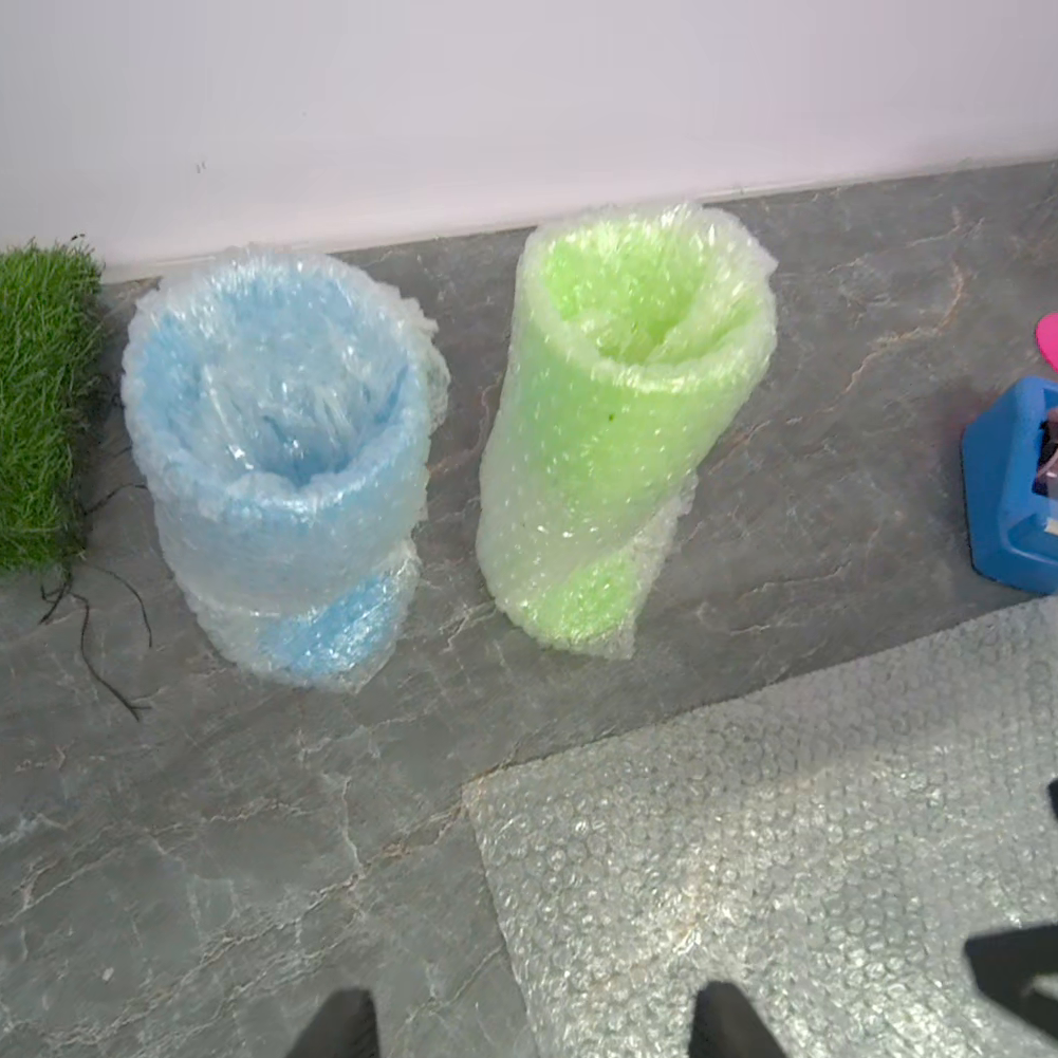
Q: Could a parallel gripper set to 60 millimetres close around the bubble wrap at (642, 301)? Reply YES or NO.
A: NO
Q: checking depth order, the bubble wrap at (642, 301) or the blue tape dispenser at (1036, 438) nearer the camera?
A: The bubble wrap
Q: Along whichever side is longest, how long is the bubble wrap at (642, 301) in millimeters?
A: 191 millimetres
